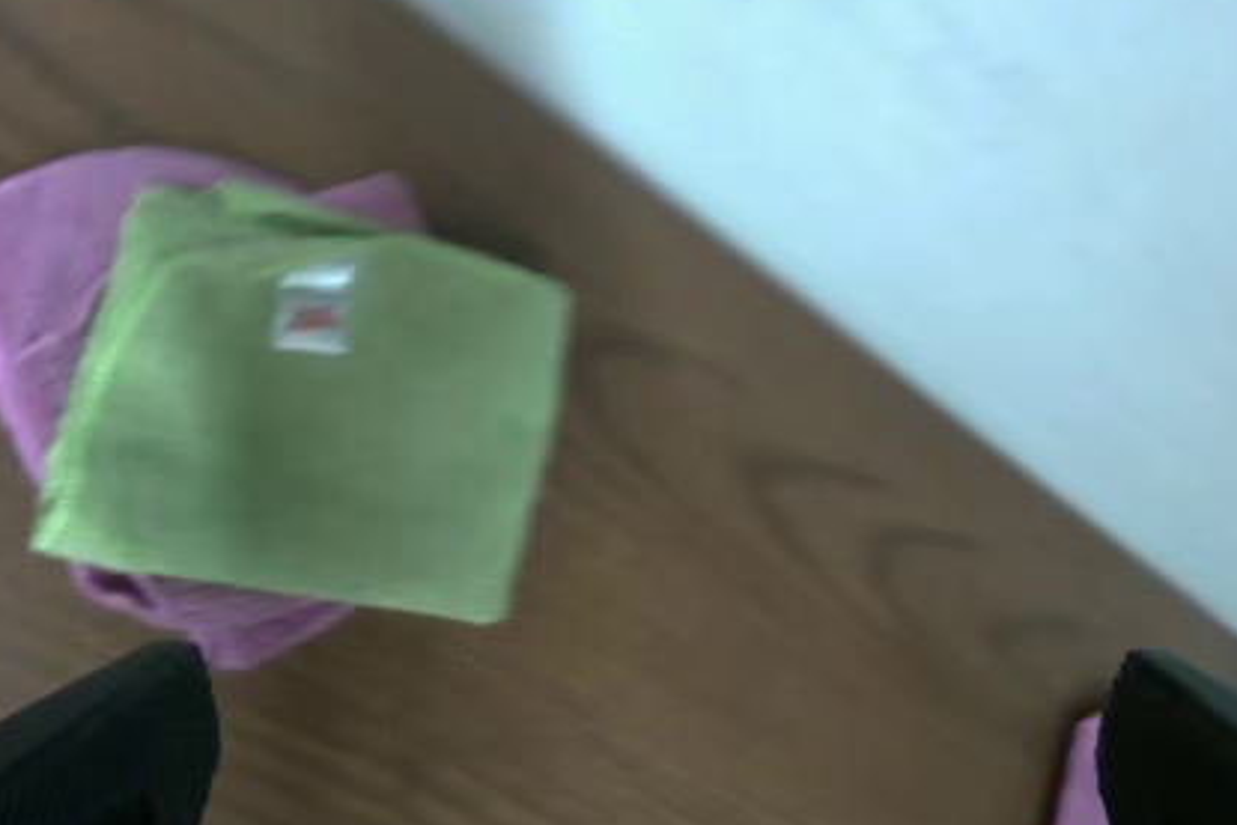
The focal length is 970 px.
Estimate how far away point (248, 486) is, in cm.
28.9
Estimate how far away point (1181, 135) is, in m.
0.42
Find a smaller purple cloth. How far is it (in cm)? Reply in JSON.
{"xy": [28, 233], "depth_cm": 28.5}
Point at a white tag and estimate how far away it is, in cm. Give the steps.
Position in the image: (314, 290)
Edge pixels: (308, 349), (316, 266)
Size in the image = sqrt((316 - 308)**2 + (349 - 266)**2) = 83 px
Physical size ~ 2.6 cm
Distance = focal length * physical size / size in the image = 970 * 2.6 / 83 = 30.4 cm
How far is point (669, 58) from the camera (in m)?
0.45
